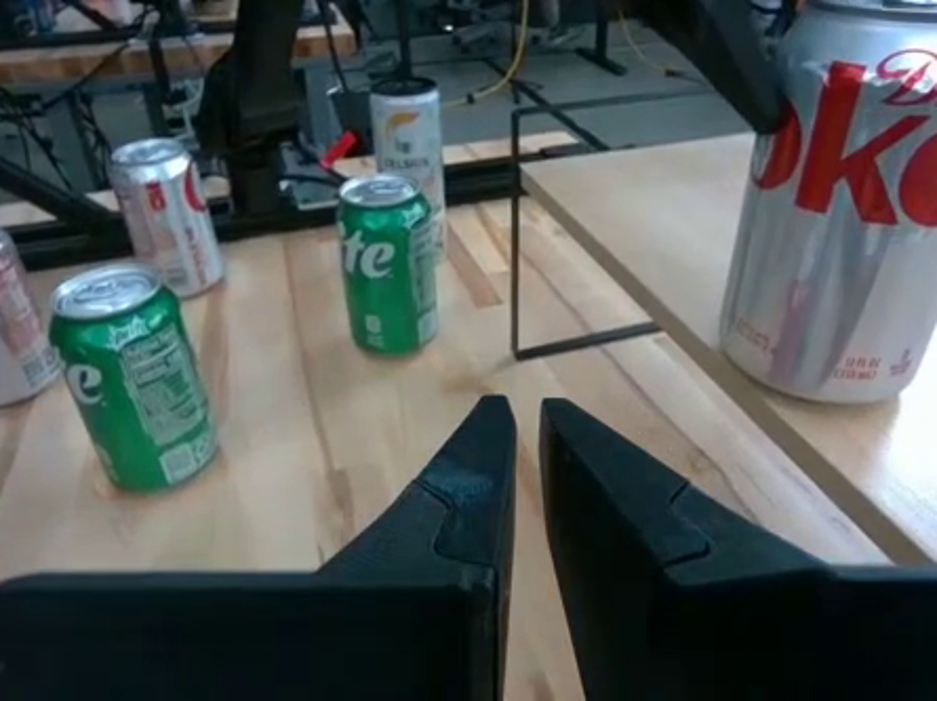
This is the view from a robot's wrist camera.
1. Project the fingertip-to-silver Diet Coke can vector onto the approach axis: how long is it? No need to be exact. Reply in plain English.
The approach-axis offset between the TCP and the silver Diet Coke can is 9 cm.
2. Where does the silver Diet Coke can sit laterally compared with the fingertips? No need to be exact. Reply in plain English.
Measured left/right from the fingertips, the silver Diet Coke can sits 10 cm to the right.
